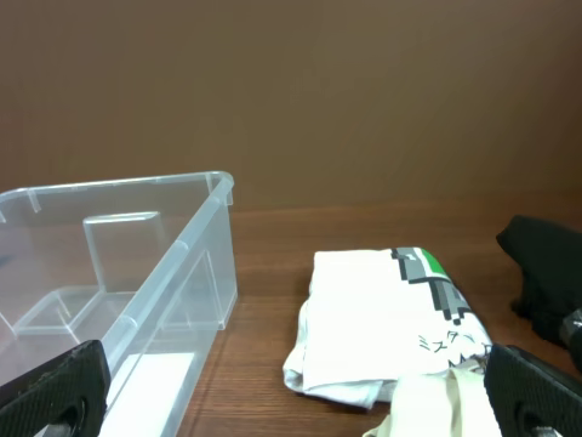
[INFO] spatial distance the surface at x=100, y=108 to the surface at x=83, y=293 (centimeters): 28.8
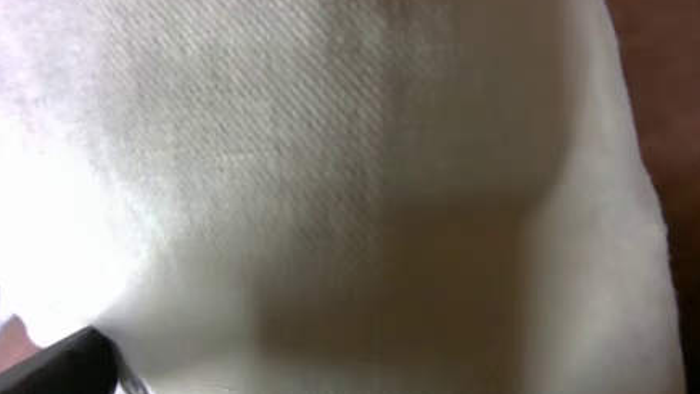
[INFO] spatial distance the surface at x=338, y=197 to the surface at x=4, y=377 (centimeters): 5.2
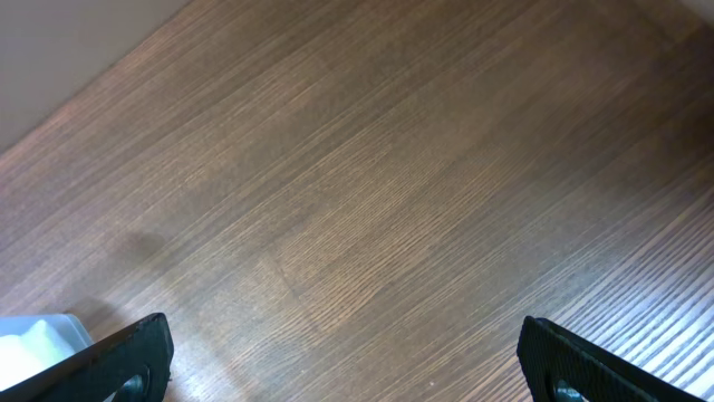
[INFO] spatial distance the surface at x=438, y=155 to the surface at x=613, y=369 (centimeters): 31.1
